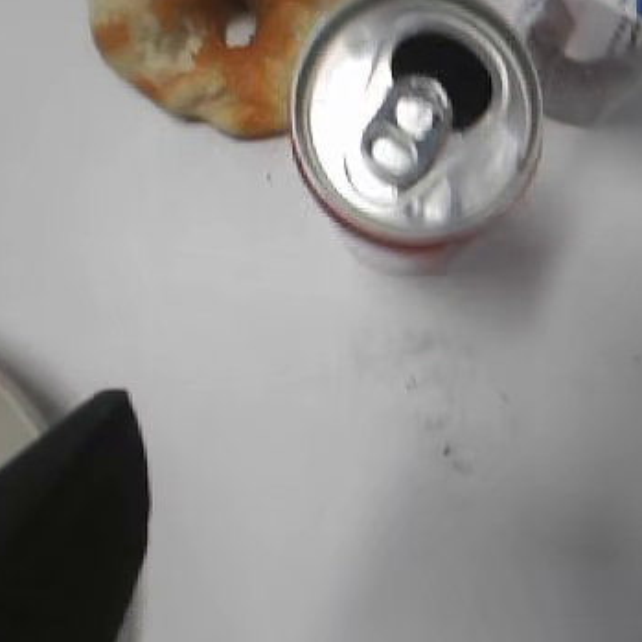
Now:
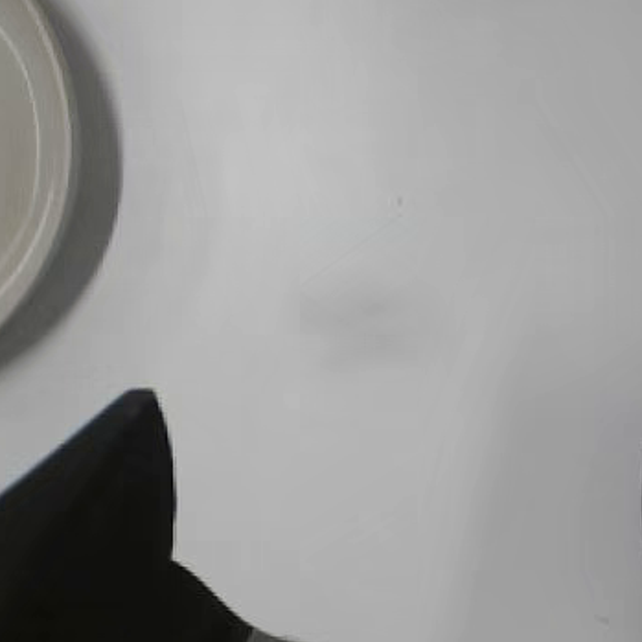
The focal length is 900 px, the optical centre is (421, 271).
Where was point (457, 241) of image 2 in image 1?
out of view
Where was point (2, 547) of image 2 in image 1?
on the gripper
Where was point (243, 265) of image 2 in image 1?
out of view
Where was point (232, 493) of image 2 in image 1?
out of view
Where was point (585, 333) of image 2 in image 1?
out of view
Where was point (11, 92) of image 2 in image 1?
hidden
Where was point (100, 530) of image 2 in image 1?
on the gripper
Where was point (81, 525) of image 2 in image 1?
on the gripper
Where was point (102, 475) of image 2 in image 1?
on the gripper
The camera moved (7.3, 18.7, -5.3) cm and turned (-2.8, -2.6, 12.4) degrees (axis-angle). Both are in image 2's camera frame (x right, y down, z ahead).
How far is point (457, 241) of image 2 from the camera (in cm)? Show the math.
Same point in image 1: out of view, so can't triangulate
Estimated depth: about 35.7 cm
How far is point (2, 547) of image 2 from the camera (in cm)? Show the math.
Same point in image 1: it moves with the camera, so can't triangulate
Estimated depth: about 8.1 cm
